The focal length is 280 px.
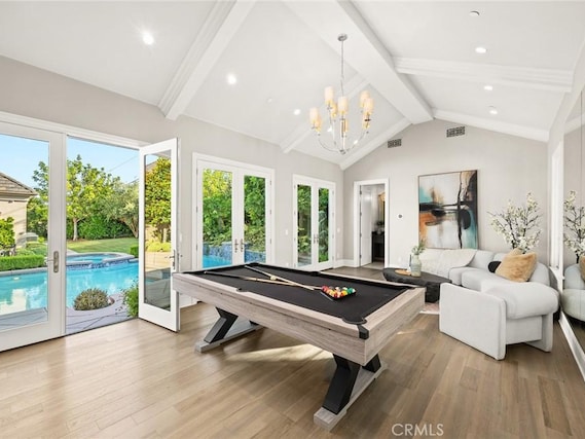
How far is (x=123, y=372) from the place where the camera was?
2.47 metres

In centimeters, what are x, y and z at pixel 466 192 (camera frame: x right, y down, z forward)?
(369, -57, 623)

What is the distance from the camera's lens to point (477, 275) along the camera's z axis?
4833mm

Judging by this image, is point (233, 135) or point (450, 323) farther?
point (233, 135)

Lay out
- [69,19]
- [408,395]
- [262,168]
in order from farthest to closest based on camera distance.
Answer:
1. [262,168]
2. [69,19]
3. [408,395]

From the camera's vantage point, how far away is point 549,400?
7.34 ft

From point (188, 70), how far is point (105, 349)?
3.43 metres

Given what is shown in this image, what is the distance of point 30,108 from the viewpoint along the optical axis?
9.67 feet

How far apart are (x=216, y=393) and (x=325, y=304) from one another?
1126 millimetres

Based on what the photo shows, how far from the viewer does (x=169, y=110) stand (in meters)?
4.06

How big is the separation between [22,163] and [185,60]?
2.21m

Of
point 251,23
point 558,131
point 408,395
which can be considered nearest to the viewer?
point 408,395

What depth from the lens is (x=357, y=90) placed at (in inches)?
204

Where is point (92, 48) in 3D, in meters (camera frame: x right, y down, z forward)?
(-2.22, -1.89, 3.03)

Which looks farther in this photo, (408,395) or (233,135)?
(233,135)

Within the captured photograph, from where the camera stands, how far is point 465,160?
6301 millimetres

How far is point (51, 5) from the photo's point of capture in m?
2.56

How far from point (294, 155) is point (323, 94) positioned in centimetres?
180

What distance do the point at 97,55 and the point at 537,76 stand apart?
503cm

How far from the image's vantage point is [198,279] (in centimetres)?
283

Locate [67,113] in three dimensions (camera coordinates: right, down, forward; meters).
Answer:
(-2.65, -1.24, 3.21)

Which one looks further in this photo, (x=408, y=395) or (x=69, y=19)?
(x=69, y=19)

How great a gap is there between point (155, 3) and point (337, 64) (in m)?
2.68
